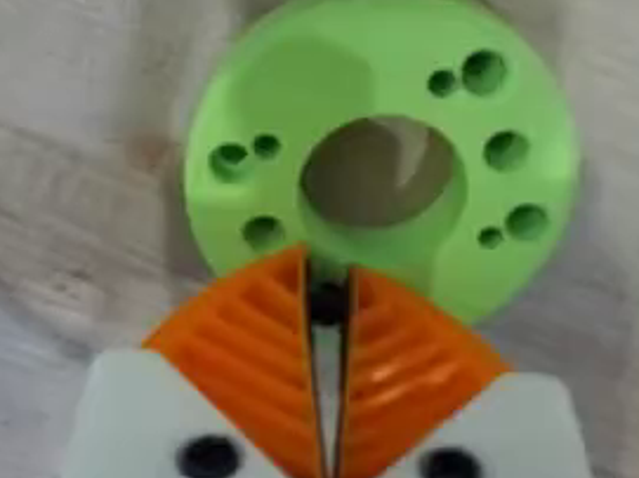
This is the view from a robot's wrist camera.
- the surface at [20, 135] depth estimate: 0.208m.
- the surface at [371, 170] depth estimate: 0.213m.
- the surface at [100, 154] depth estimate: 0.211m.
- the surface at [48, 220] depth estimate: 0.219m.
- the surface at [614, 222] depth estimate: 0.224m.
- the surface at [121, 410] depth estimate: 0.149m.
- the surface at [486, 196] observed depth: 0.196m.
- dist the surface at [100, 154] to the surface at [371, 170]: 0.067m.
